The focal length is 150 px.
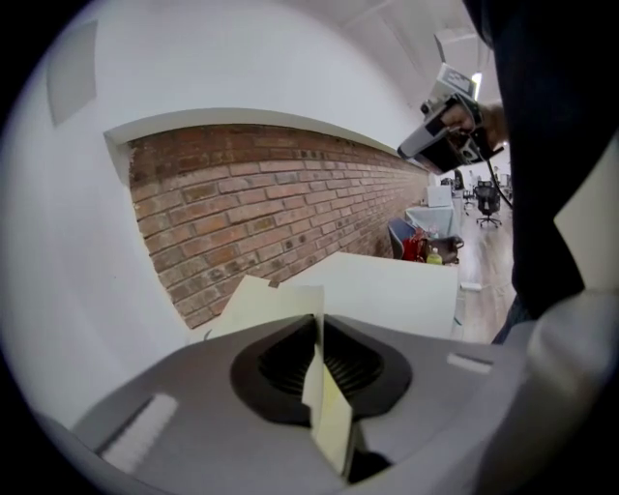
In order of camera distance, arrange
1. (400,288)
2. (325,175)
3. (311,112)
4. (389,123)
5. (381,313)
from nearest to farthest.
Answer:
(381,313), (400,288), (311,112), (325,175), (389,123)

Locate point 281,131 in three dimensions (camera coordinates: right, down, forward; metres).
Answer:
(-0.137, -0.545, 0.573)

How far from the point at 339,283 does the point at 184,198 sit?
2.077 ft

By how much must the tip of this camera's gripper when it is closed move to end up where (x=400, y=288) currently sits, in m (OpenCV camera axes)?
(0.281, 0.084, 0.305)

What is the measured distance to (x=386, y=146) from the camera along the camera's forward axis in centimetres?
100.9

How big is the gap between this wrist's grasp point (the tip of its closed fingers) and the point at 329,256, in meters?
0.698

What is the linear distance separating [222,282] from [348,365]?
539mm

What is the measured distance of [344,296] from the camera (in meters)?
0.463

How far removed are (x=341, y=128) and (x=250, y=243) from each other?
2.385 feet

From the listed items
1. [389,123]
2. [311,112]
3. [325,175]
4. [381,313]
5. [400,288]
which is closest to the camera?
[381,313]

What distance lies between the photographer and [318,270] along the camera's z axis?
0.683m

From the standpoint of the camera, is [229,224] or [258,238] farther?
[258,238]

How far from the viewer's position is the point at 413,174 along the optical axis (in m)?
2.034

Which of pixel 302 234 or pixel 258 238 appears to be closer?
pixel 258 238

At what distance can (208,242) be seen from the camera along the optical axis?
444mm

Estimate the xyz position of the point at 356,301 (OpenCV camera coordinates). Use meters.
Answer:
(0.142, 0.172, 0.426)

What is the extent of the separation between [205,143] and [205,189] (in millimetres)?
177

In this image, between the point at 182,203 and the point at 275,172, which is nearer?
the point at 182,203

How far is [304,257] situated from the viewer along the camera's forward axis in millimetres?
711

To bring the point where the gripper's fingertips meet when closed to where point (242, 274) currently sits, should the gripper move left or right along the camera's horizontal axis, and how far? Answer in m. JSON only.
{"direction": "left", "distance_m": 0.275}

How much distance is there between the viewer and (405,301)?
1.184ft

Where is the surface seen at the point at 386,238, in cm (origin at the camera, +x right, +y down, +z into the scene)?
(73.5, -7.6, 132.2)

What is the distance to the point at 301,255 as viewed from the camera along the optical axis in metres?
0.701

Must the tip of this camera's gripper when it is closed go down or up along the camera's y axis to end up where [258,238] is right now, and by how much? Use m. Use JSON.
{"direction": "up", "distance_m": 0.085}

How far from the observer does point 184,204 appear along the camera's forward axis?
382 mm

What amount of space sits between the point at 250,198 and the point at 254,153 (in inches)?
7.75

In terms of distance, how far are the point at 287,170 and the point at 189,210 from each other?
44.0 centimetres
